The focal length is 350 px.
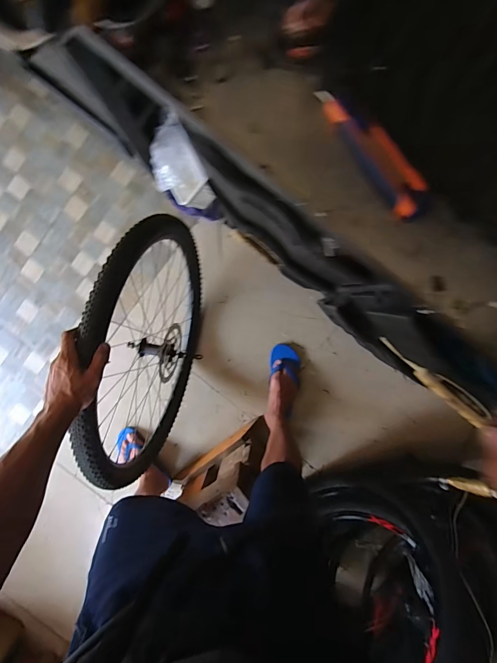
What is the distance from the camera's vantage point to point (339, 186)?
13.77 inches

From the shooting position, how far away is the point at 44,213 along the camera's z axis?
1.235 metres

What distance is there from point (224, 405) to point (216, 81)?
1.061 m

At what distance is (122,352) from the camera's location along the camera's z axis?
89.7 centimetres

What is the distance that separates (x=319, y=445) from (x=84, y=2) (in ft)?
4.125

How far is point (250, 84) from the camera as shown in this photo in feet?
1.147

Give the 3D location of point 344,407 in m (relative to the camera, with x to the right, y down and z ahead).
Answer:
(0.346, 0.274, 1.259)

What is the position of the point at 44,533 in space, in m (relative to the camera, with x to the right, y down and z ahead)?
(-0.790, 0.780, 1.357)

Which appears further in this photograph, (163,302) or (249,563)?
(163,302)

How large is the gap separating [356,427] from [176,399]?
25.44 inches

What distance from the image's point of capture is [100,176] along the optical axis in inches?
47.68

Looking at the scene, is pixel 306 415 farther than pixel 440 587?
Yes

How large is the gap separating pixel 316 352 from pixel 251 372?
239 millimetres

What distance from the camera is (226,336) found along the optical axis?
4.124ft

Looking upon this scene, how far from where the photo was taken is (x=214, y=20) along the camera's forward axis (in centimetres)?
34.3

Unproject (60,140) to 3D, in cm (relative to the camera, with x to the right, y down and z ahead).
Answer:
(-64.4, -65.1, 120.0)

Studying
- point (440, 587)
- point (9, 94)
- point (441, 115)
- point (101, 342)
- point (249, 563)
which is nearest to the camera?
point (441, 115)

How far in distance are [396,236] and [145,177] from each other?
1.066m

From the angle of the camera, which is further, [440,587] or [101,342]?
[440,587]

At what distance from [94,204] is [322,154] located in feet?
3.619

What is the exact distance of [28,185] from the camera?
4.057 ft

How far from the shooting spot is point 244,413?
4.171 feet

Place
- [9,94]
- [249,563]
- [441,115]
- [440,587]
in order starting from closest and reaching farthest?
1. [441,115]
2. [249,563]
3. [440,587]
4. [9,94]
